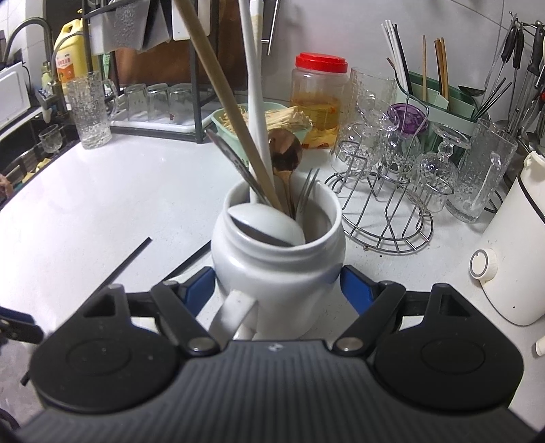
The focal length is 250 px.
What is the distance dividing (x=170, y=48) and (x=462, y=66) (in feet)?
1.947

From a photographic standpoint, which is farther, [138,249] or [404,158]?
[404,158]

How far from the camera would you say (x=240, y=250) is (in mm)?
112

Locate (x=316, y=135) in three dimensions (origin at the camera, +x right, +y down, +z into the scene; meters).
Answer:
(0.074, -0.133, 0.436)

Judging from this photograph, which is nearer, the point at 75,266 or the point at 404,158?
the point at 75,266

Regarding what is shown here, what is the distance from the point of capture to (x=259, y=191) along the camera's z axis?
12.9cm

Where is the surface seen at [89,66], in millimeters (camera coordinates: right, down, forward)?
(-404, -310, 370)

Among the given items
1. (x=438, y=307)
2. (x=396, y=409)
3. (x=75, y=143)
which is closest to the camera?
(x=396, y=409)

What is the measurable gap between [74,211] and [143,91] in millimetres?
324

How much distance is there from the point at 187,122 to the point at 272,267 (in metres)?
0.448

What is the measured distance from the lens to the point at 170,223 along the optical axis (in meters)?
0.291

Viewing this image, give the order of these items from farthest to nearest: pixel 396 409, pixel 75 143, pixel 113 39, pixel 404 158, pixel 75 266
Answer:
pixel 75 143 → pixel 113 39 → pixel 404 158 → pixel 75 266 → pixel 396 409

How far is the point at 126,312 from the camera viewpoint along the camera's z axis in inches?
2.54

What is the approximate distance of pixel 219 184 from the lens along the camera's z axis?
1.156 feet

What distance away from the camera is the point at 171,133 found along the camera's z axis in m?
0.437

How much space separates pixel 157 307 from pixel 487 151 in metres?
0.397

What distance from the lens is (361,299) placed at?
0.105m

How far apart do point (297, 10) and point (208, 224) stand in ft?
1.400

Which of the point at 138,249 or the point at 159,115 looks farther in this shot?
the point at 159,115

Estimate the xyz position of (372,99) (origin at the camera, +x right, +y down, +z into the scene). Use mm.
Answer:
(151, -171, 345)

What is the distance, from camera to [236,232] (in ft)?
0.365

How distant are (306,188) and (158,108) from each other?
473mm

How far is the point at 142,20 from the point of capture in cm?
30.9
